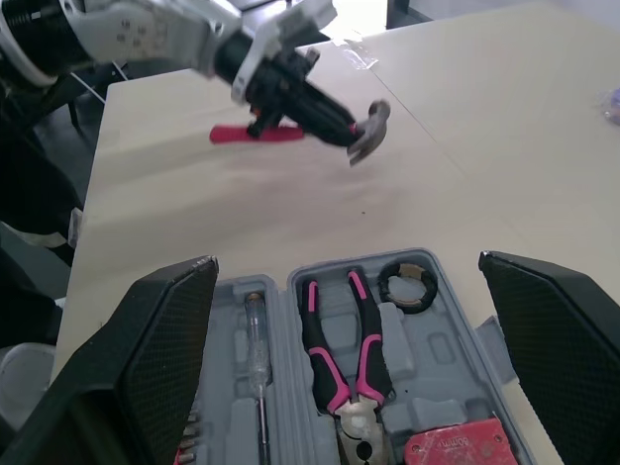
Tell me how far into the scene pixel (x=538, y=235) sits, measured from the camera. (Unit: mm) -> 350 mm
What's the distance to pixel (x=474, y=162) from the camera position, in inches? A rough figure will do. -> 17 in
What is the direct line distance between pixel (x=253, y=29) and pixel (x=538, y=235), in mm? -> 311 mm
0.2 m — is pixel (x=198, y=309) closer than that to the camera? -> Yep
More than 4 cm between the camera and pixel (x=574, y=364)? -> Yep
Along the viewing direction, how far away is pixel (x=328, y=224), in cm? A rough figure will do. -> 37 cm
